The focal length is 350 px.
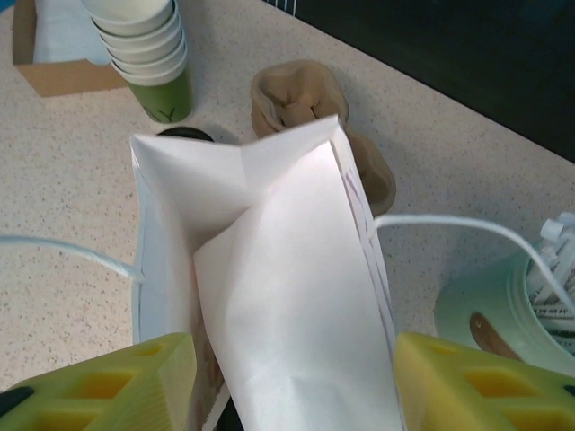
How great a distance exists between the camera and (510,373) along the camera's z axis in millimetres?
68

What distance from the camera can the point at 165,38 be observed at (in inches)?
14.07

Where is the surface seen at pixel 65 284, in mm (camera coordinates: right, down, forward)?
(-256, 75, 399)

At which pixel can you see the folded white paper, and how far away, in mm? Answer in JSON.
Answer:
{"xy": [287, 269], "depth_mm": 184}

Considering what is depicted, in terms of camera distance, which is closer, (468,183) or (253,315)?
(253,315)

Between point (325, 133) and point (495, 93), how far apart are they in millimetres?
437

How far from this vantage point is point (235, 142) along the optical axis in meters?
0.472

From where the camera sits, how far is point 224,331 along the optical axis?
0.647 ft

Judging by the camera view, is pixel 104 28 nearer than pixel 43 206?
Yes

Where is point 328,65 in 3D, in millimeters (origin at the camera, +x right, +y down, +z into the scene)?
(63, -244, 554)

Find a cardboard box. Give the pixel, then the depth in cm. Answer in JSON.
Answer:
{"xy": [54, 54], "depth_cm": 50.8}

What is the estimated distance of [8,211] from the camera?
0.429 meters

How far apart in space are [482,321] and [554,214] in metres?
0.260

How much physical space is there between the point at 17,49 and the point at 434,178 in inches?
23.30

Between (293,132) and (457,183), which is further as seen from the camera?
(457,183)

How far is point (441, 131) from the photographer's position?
0.517 m

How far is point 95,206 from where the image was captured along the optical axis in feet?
1.436

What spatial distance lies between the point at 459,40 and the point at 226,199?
0.431m

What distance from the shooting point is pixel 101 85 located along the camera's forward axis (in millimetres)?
499
